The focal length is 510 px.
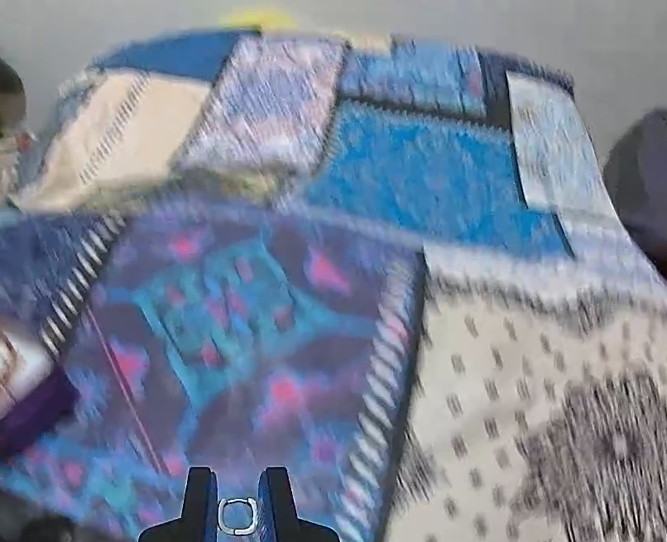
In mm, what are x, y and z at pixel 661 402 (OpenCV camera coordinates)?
(162, 53, 205)

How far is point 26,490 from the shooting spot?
201 mm

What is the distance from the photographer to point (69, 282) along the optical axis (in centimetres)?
30.5

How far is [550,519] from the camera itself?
17.2cm

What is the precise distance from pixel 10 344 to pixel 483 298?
0.278 metres

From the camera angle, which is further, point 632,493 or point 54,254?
point 54,254

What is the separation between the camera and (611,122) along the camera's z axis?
4.477ft

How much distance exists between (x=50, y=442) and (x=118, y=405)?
0.043m

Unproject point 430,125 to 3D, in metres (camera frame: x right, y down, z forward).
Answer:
(0.125, -0.182, 0.612)

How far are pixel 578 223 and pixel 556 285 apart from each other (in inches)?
7.42

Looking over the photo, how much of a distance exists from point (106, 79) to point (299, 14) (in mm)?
836

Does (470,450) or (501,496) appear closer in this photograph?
(501,496)

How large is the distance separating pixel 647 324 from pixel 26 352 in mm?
354

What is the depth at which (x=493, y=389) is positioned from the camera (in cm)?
24.3

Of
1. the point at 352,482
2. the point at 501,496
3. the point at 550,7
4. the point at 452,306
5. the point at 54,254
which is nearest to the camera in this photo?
the point at 501,496

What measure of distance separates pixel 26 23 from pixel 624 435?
1.836 m

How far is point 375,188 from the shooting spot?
529 mm

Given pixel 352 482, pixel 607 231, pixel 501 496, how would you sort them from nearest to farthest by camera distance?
pixel 501 496, pixel 352 482, pixel 607 231

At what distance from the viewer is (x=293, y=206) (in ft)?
1.365

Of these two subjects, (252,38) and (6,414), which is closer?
(6,414)

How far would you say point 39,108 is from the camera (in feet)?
5.066

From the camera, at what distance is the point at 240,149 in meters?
0.592

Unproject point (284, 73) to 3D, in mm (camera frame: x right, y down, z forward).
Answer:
(-58, -281, 684)
